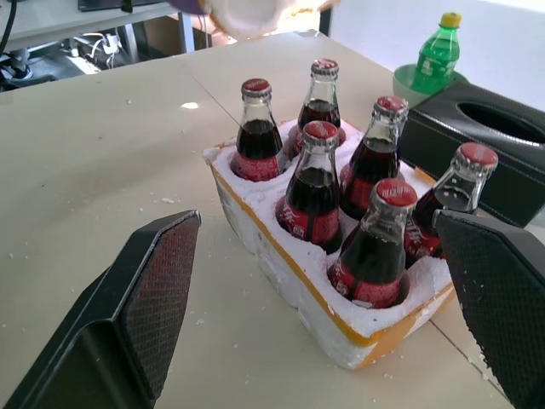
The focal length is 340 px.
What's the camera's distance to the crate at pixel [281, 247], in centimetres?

27.2 cm

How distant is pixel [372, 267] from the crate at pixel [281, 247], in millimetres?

77 mm

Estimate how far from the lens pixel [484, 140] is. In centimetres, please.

40.4 cm

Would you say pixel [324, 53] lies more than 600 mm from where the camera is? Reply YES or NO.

YES

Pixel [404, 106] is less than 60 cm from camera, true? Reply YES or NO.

YES

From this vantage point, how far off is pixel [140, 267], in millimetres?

66 mm

